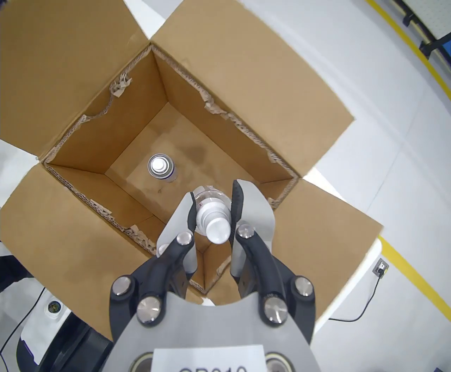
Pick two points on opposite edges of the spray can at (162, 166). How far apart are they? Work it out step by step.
Actual size ≈ 4.3 cm
Edge pixels: (159, 179), (166, 155)
Size in pixels = sqrt((166 - 159)^2 + (179 - 155)^2) = 25 px
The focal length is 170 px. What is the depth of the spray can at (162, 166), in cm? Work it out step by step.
Distance = focal length * actual size / size in pixels = 170 * 4.3 / 25 = 29.2 cm
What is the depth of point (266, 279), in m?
0.066
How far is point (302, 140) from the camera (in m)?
0.259
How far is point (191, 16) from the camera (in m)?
0.236
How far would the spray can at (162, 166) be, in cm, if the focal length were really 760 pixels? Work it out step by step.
Distance = focal length * actual size / size in pixels = 760 * 4.3 / 25 = 130.7 cm
